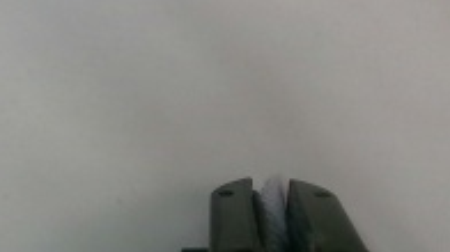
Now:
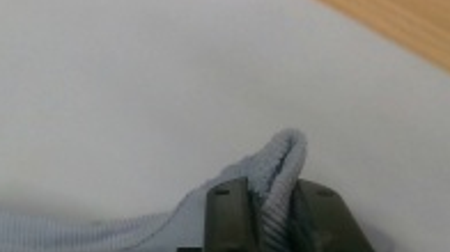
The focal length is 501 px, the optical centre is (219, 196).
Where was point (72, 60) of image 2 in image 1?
out of view
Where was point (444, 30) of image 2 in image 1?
out of view
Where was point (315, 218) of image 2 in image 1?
on the gripper
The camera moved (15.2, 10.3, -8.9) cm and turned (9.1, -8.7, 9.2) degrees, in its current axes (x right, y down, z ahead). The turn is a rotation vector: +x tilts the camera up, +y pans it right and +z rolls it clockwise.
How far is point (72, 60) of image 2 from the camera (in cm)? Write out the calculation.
In image 1: out of view, so can't triangulate
Depth ≈ 18.2 cm
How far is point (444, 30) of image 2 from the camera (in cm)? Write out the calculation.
In image 1: out of view, so can't triangulate
Depth ≈ 20.6 cm
